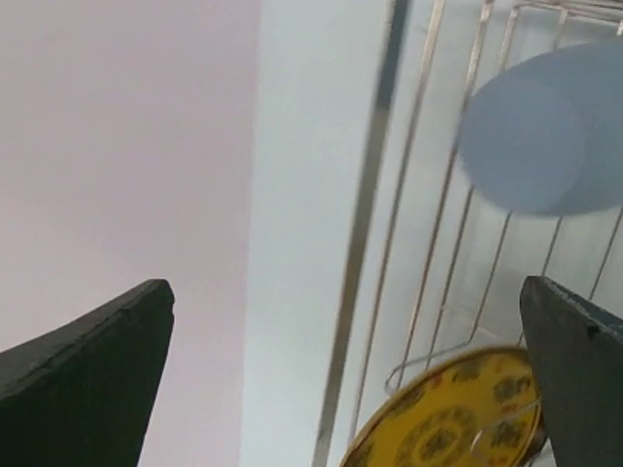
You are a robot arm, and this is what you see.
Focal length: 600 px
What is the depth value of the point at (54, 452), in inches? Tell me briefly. The distance between the lens and the point at (54, 452) is 3.7 in.
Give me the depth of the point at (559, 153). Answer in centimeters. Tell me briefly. The depth of the point at (559, 153) is 19.9 cm.
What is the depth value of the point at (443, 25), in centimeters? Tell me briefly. The camera is separated from the point at (443, 25) by 36.6 cm.
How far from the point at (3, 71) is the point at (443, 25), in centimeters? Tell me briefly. The straight-line distance between the point at (443, 25) and the point at (3, 71) is 27.9 cm.
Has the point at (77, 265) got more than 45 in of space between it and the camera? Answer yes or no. no
